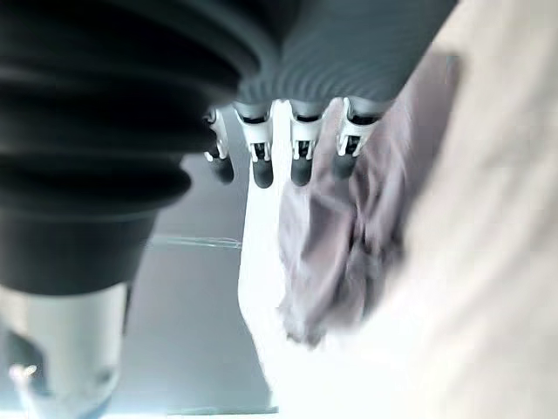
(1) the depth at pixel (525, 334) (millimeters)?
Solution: 160 mm.
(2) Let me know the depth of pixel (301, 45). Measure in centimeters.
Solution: 6.9 cm.
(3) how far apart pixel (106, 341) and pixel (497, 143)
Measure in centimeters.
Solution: 23.1 cm.
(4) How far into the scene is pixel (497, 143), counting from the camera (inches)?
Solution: 6.7 in.
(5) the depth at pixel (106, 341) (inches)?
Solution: 3.8 in.
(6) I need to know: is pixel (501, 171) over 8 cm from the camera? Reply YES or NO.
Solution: YES.
